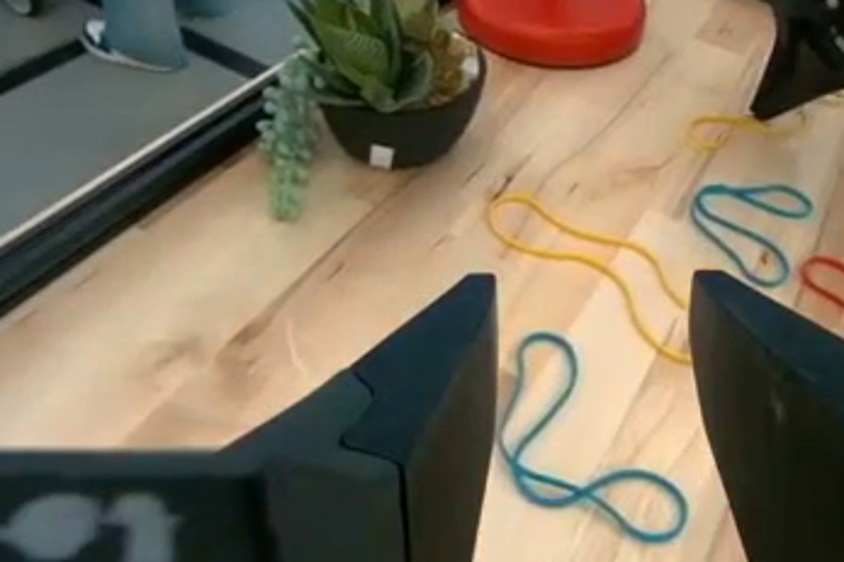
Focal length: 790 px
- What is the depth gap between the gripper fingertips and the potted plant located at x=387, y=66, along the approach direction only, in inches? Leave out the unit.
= 12.3
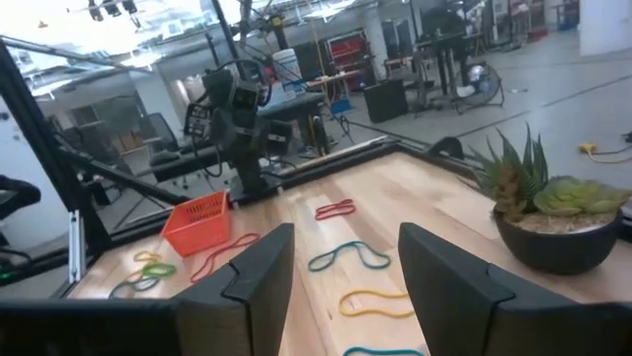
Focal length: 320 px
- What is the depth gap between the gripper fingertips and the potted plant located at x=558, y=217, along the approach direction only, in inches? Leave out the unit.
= 6.5
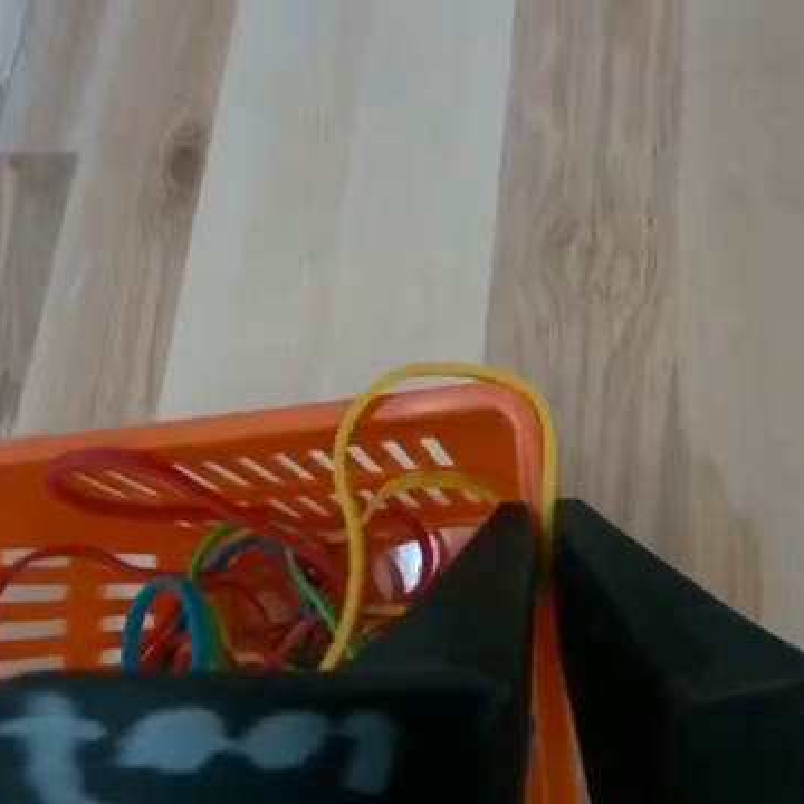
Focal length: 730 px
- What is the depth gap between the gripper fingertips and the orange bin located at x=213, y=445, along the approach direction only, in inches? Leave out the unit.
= 0.6
